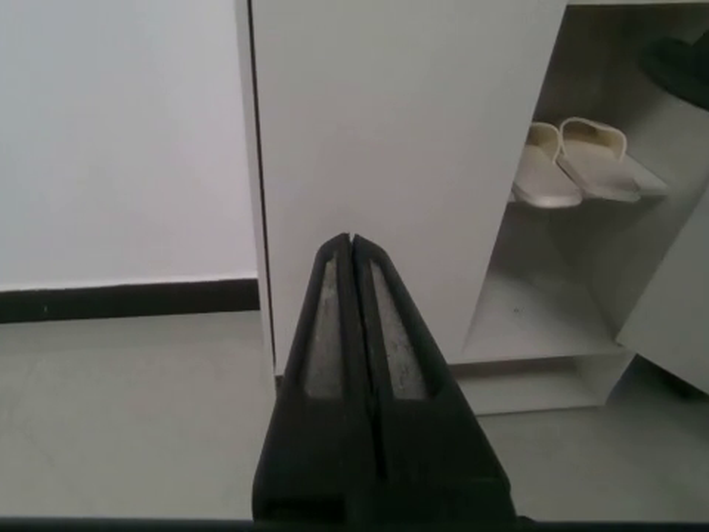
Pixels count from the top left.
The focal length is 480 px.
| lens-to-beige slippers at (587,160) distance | 59 cm |
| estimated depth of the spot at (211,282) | 80 cm |
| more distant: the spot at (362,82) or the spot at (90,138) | The spot at (90,138) |
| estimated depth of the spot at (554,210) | 82 cm |
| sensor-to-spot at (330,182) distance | 42 cm |
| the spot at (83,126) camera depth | 61 cm |
